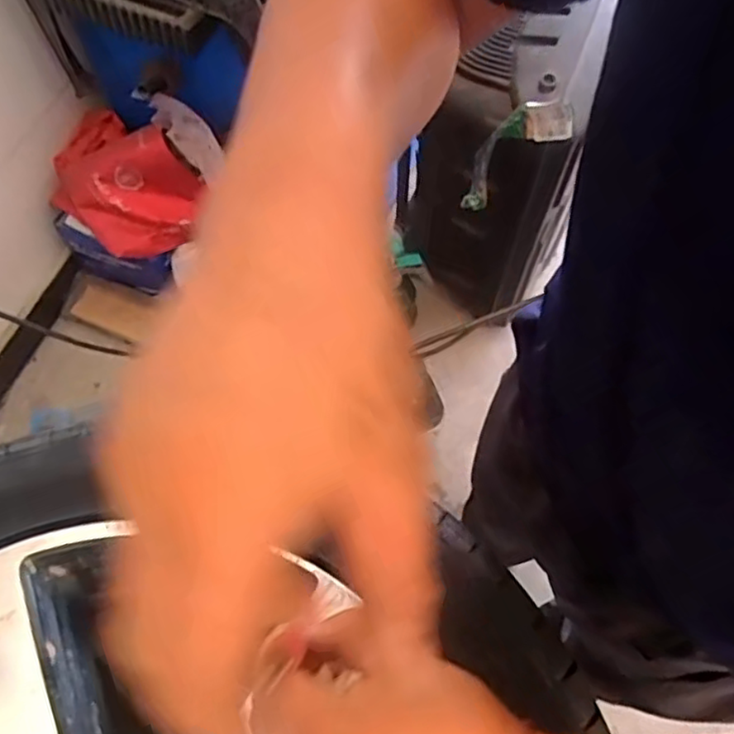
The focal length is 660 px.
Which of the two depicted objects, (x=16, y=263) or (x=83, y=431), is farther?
(x=16, y=263)

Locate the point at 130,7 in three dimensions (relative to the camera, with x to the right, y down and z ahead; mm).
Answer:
(-365, -554, 1012)

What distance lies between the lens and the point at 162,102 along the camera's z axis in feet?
3.929

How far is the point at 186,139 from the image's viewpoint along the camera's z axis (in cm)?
120.5

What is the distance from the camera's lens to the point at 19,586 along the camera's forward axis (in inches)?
17.74

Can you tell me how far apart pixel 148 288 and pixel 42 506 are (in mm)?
1111

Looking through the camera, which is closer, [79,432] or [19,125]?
[79,432]

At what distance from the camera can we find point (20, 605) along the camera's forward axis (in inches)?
17.58

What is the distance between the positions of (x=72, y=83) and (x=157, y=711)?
1.156 m

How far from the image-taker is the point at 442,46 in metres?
0.304

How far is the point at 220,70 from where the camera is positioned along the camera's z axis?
3.708ft

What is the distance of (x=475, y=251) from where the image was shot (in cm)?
119.5

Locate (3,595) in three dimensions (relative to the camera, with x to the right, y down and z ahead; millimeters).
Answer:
(-248, 156, 449)

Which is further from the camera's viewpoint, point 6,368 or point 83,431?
point 6,368

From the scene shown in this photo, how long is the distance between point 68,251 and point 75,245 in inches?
2.12

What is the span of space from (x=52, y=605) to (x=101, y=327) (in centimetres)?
115.3

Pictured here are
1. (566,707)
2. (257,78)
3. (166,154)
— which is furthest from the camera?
(166,154)

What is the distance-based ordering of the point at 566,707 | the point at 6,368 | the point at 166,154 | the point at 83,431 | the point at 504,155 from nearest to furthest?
the point at 566,707
the point at 83,431
the point at 504,155
the point at 166,154
the point at 6,368

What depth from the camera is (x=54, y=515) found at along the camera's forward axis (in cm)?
47.0

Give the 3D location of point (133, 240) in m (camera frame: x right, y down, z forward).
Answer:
(-0.482, -0.262, 1.357)

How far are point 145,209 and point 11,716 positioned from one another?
1.103 metres

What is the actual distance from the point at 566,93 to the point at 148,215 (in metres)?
0.840

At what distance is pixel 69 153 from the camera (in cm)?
134.4
